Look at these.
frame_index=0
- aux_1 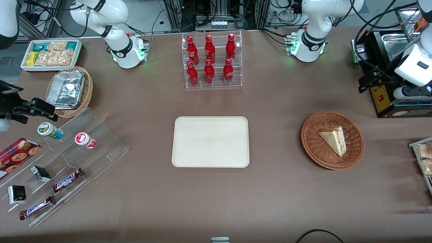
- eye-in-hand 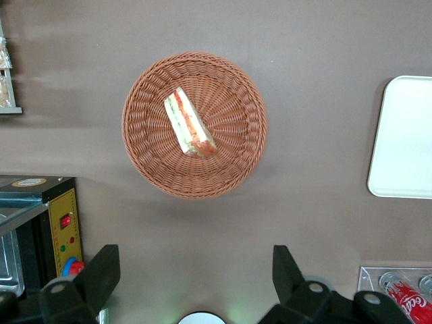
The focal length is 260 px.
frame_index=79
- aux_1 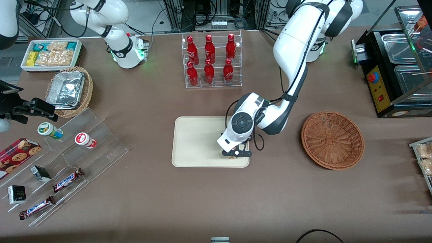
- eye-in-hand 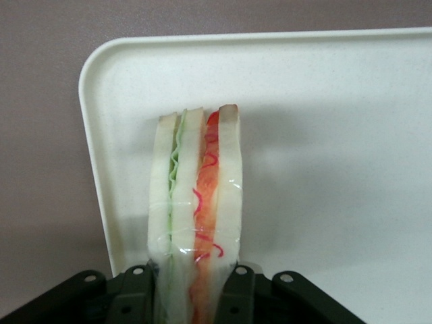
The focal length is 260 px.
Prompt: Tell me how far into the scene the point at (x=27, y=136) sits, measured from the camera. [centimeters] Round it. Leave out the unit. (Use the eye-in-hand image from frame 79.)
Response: 18

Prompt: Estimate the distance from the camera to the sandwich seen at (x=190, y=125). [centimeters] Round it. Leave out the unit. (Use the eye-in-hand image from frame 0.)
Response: 48

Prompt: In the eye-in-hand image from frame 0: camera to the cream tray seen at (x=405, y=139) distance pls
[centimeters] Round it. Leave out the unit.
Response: 57

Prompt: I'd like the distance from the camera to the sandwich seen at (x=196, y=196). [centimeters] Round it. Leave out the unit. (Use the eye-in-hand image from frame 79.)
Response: 12

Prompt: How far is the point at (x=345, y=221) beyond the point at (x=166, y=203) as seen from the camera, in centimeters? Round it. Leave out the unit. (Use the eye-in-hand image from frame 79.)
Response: 8

